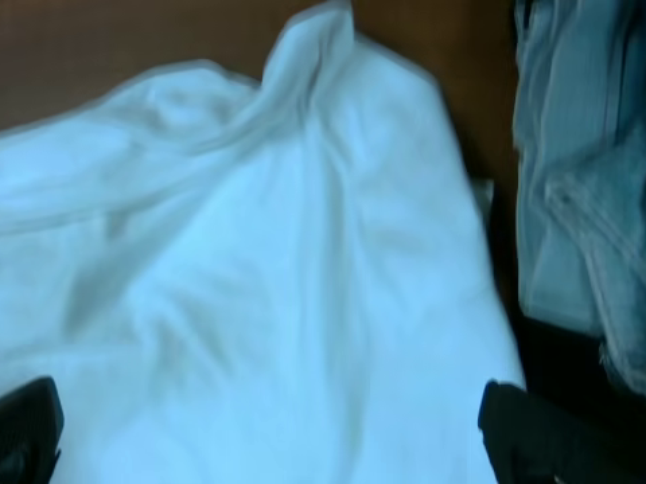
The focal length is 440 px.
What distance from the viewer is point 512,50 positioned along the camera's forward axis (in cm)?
27.4

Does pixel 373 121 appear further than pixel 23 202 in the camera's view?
No

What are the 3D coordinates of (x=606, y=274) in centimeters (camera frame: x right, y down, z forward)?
(12.3, 1.4, 20.3)

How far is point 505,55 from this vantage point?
0.903ft

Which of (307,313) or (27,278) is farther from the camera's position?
(27,278)

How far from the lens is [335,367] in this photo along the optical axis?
0.922 ft

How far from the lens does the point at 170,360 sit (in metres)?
0.306

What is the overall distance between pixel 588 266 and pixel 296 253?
161 millimetres

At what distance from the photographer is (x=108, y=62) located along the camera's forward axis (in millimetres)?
338

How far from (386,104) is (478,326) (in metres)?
0.149

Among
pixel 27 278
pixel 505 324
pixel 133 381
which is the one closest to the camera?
pixel 505 324

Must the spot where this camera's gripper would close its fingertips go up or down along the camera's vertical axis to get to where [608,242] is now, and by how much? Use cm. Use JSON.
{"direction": "up", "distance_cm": 3.4}

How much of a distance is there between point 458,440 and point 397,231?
12.8 cm

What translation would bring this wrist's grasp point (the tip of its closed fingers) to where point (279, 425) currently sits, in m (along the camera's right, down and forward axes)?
(-0.019, 0.086, 0.191)

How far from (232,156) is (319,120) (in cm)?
6.7

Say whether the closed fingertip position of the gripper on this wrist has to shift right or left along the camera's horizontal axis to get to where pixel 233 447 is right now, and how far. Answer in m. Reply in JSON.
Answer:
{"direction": "left", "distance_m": 0.051}

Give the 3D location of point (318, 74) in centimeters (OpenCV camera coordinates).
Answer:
(-0.4, -11.5, 29.9)

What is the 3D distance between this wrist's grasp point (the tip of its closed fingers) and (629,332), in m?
0.178

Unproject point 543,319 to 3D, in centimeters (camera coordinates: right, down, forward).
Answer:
(10.6, 3.8, 22.2)

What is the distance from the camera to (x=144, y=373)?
1.013 feet

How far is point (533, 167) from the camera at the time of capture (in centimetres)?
22.2

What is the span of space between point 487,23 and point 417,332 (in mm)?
196

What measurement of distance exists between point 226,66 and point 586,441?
312 millimetres

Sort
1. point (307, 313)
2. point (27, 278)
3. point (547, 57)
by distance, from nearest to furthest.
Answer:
1. point (547, 57)
2. point (307, 313)
3. point (27, 278)

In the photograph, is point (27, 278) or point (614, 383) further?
point (27, 278)

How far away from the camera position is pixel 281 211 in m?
0.297

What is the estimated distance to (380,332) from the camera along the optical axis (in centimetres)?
27.7
